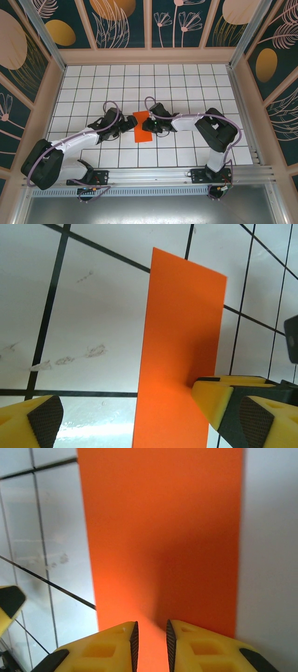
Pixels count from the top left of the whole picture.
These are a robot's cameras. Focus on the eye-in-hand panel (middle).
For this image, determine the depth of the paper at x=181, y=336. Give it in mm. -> around 172 mm
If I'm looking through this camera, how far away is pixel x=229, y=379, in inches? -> around 6.8 in
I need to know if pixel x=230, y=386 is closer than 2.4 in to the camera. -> no
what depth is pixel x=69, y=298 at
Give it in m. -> around 0.117 m
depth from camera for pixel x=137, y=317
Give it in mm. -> around 145 mm
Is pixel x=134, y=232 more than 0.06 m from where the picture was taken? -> yes
